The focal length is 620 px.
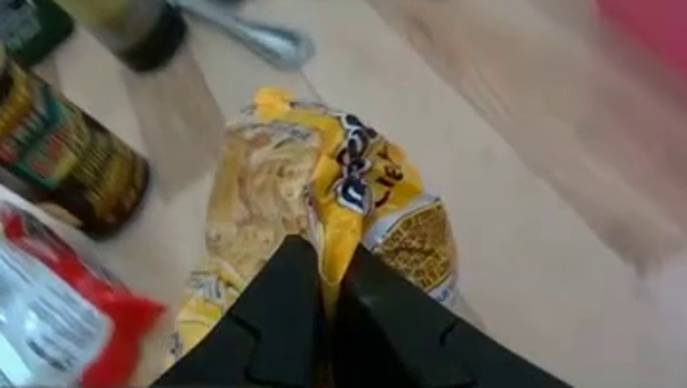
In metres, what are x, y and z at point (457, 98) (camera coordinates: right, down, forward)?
(0.043, -0.037, 0.248)

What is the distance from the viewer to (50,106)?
0.249 meters

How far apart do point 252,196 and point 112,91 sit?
0.921ft

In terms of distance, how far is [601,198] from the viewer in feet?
0.673

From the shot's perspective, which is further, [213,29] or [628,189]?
[213,29]

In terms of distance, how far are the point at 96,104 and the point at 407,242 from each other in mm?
303

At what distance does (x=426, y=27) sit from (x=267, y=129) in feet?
0.543

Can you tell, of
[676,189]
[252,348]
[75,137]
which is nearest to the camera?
[252,348]

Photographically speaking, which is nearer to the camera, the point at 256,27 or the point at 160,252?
the point at 160,252

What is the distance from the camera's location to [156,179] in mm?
304

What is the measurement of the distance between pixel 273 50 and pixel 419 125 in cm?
9.8

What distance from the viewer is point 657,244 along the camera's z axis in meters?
0.192

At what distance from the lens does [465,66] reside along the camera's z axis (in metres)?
0.253

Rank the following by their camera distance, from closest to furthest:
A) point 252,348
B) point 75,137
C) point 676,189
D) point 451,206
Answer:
point 252,348, point 676,189, point 451,206, point 75,137

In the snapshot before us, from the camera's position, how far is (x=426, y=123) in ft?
0.814

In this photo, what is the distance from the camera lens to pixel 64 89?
0.391m

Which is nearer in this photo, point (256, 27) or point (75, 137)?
point (75, 137)

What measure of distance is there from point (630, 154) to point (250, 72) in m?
0.179

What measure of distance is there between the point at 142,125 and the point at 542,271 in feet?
0.728

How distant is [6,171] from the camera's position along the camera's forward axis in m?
0.246

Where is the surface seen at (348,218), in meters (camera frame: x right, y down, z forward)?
(0.000, 0.004, 0.102)

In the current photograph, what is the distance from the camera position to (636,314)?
0.186 metres

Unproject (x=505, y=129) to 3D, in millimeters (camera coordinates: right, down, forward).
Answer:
(57, -23, 232)
